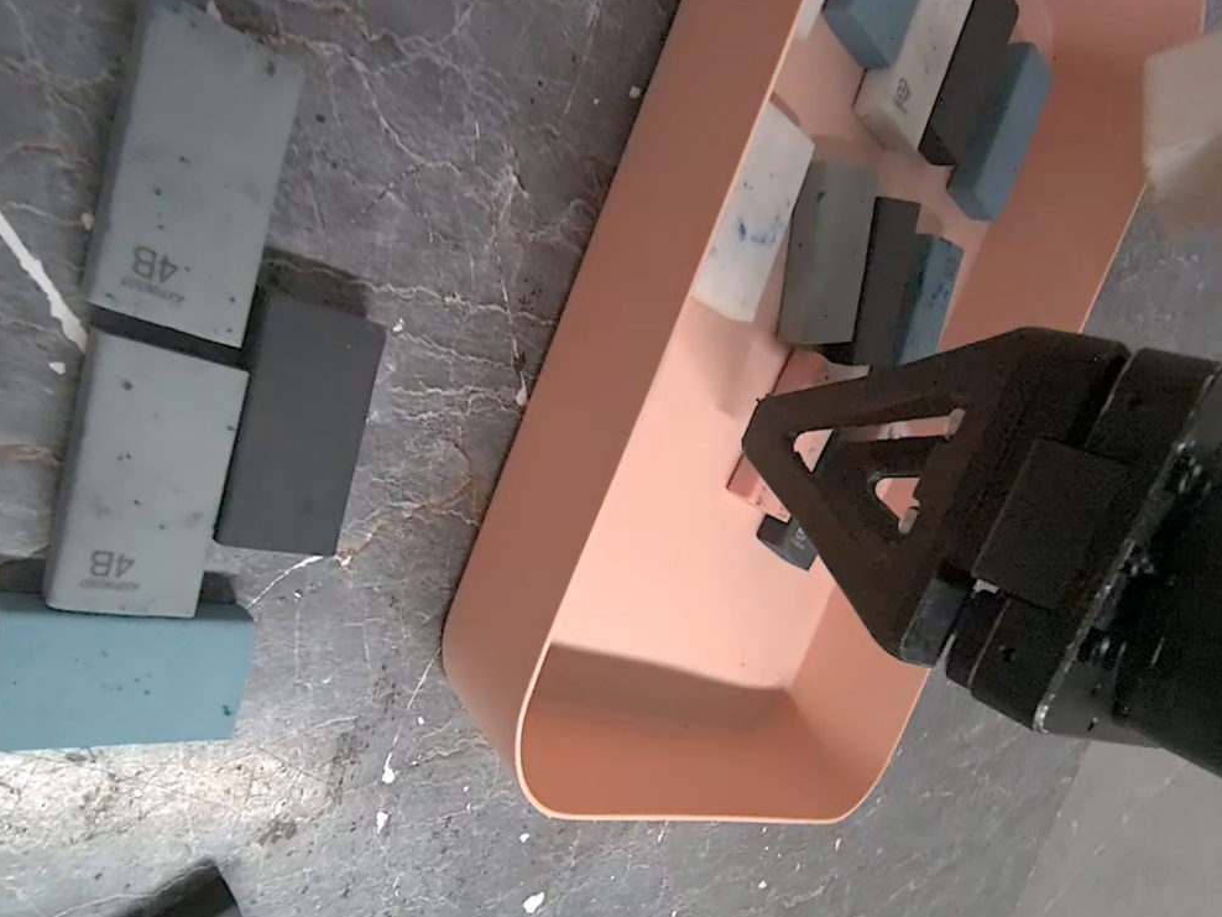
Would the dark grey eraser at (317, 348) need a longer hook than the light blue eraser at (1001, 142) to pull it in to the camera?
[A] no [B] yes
[A]
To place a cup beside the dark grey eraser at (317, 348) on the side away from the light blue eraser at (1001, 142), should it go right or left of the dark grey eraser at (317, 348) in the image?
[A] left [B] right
[A]
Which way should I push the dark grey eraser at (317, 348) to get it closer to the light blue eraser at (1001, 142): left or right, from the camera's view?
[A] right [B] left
[A]
